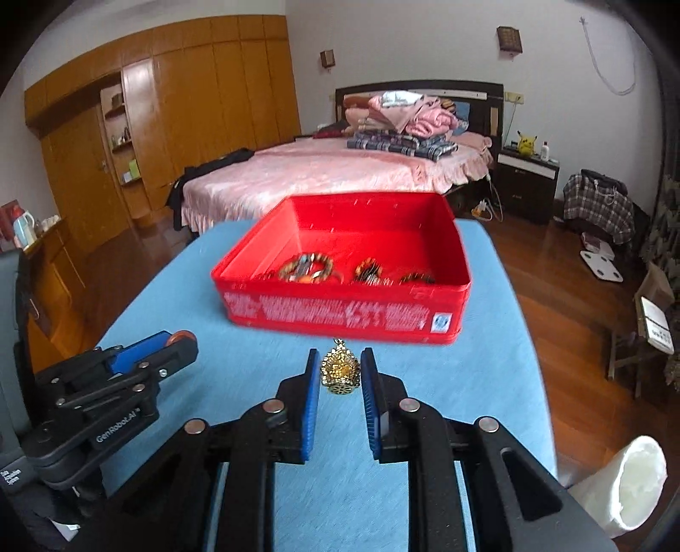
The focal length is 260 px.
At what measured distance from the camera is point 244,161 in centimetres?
164.4

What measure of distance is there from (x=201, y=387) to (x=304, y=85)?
393.8cm

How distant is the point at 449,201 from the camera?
1.371m

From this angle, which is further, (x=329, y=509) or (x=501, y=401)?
(x=501, y=401)

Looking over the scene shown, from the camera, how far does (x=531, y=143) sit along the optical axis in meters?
1.245

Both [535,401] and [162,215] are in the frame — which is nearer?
[535,401]

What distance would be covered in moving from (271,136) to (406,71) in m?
2.040

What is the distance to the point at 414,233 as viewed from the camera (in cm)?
39.4

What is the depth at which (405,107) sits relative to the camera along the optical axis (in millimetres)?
1073

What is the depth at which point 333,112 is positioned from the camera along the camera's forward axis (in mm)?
2758

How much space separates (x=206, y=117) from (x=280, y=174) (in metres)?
2.448

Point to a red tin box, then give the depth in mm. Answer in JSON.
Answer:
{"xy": [340, 312], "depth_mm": 226}

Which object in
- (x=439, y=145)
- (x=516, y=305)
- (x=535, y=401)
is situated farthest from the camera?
(x=439, y=145)

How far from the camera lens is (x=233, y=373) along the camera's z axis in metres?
0.228

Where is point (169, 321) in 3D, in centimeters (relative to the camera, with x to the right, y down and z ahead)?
(-23.1, 4.3, 29.7)

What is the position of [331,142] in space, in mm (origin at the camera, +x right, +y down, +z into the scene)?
(-70, -1170, 1842)

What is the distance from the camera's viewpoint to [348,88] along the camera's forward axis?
93.53 inches

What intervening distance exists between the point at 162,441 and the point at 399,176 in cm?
112.1

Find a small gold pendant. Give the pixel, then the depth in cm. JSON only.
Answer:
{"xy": [340, 370], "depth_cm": 11.8}
